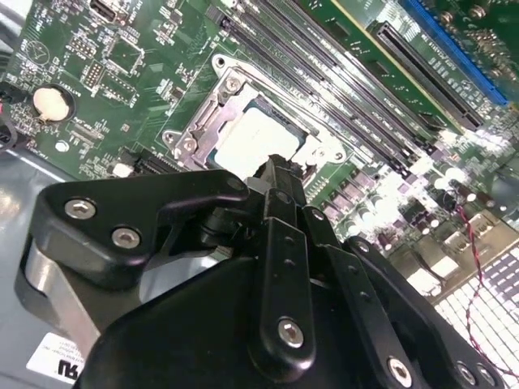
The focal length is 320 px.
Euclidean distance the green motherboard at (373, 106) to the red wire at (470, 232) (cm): 10.2
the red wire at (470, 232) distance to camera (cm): 20.4
